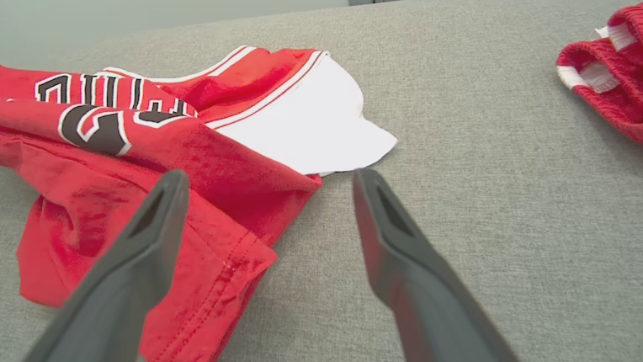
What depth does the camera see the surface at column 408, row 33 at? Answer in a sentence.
In this image, the depth of the surface at column 408, row 33 is roughly 39 centimeters.
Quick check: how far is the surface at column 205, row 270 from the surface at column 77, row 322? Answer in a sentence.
The straight-line distance between the surface at column 205, row 270 and the surface at column 77, row 322 is 12 centimeters.
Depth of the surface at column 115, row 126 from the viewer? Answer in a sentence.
In this image, the depth of the surface at column 115, row 126 is roughly 19 centimeters.
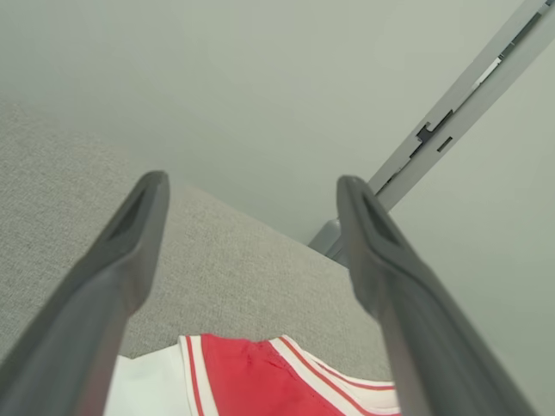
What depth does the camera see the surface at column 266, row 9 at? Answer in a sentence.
In this image, the depth of the surface at column 266, row 9 is roughly 67 centimeters.
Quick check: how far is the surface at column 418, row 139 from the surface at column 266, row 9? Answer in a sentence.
The straight-line distance between the surface at column 418, row 139 and the surface at column 266, row 9 is 37 centimeters.
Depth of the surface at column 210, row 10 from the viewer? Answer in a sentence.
In this image, the depth of the surface at column 210, row 10 is roughly 67 centimeters.
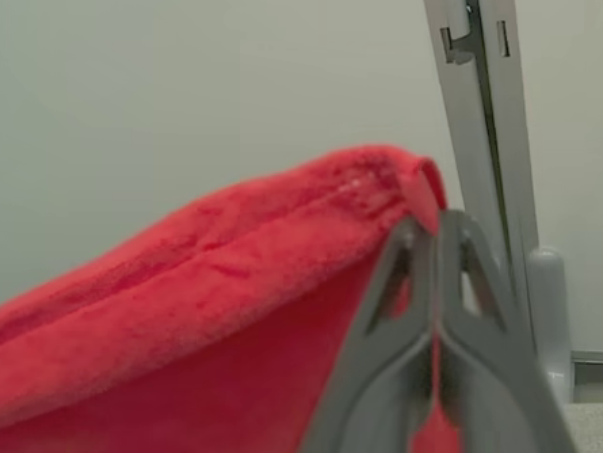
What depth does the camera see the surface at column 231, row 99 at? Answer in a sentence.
In this image, the depth of the surface at column 231, row 99 is roughly 72 centimeters.
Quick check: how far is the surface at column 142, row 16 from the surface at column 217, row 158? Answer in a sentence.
The straight-line distance between the surface at column 142, row 16 and the surface at column 217, row 158 is 17 centimeters.
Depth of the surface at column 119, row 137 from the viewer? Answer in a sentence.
In this image, the depth of the surface at column 119, row 137 is roughly 79 centimeters.
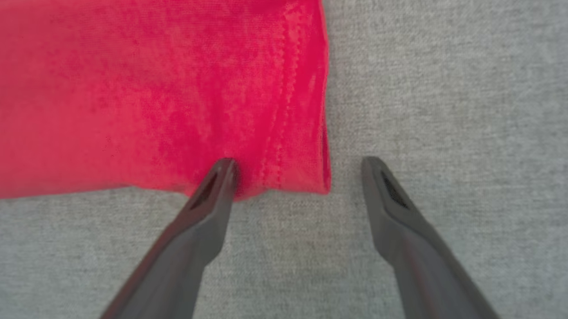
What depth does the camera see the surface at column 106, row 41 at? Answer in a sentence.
In this image, the depth of the surface at column 106, row 41 is roughly 11 centimeters.
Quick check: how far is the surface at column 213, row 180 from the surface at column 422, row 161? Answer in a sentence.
The straight-line distance between the surface at column 213, row 180 and the surface at column 422, row 161 is 7 centimeters.
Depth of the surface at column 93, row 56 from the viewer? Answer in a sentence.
In this image, the depth of the surface at column 93, row 56 is roughly 11 centimeters.
